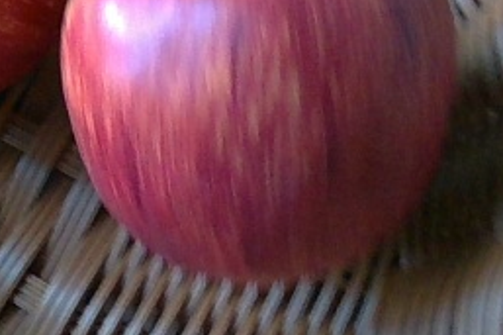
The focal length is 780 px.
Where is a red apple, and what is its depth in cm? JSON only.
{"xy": [261, 59], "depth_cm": 11.9}
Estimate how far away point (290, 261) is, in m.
0.136
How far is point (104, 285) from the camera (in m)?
0.186
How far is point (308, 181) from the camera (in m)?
0.124
